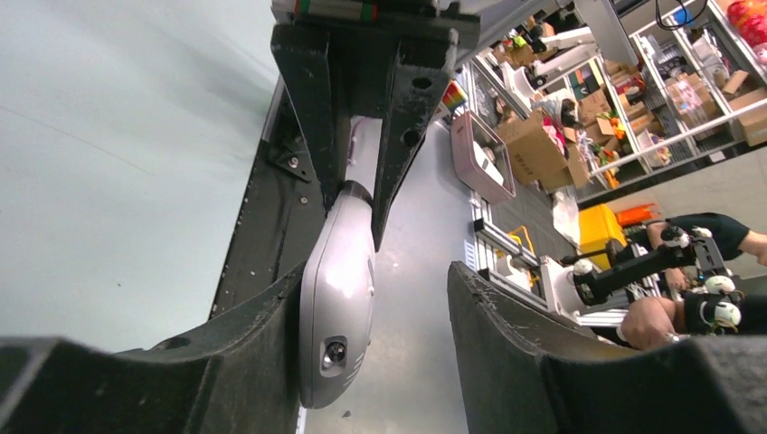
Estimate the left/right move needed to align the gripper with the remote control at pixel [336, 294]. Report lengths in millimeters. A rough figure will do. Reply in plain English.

Probably 12 millimetres left.

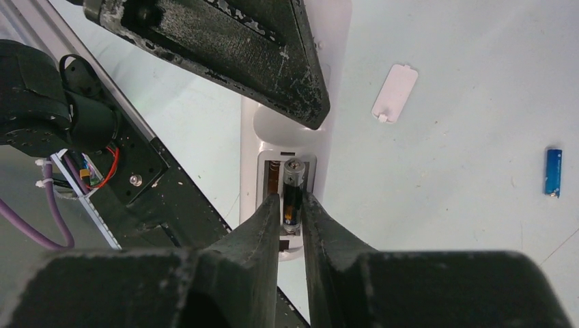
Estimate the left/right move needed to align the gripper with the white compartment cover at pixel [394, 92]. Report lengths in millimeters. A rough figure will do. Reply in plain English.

Probably 107 millimetres right.

